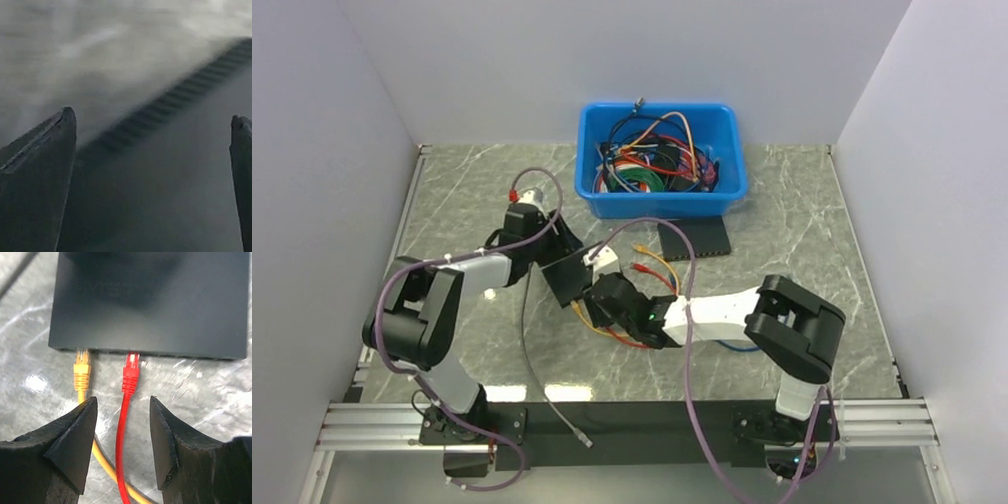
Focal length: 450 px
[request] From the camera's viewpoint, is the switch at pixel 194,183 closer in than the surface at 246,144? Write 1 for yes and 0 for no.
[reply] 0
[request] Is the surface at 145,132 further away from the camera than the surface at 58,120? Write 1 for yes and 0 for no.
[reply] 1
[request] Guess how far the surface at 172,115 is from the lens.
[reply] Maybe 7 in.
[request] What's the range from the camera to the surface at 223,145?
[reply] I'd estimate 7 in.
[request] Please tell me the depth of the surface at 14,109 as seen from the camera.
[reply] Estimated at 6 in.
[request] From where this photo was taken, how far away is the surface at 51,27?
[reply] The camera is 6 in from the surface at 51,27.
